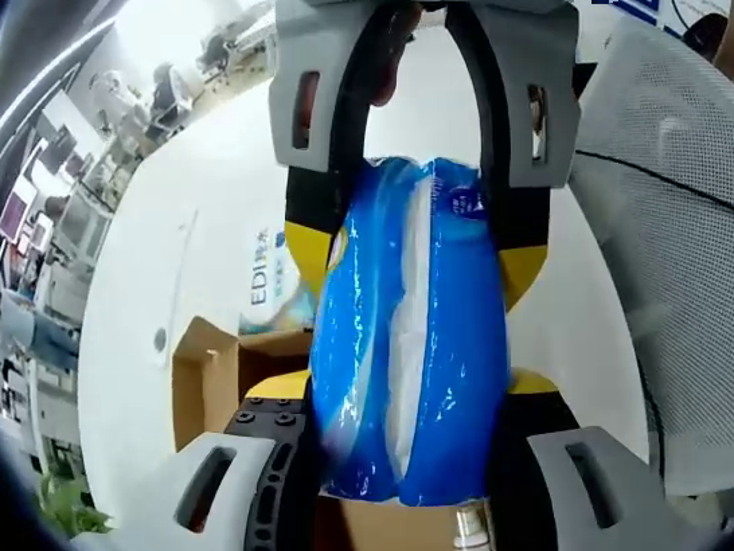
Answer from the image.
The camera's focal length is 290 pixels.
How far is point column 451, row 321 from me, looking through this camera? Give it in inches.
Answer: about 3.2 in
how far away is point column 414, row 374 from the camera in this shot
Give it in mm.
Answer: about 76 mm
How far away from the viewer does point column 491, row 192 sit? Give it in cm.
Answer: about 8.6 cm
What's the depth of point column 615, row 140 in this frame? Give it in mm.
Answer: about 175 mm
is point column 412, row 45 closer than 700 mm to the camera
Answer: yes
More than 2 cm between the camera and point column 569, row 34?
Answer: yes
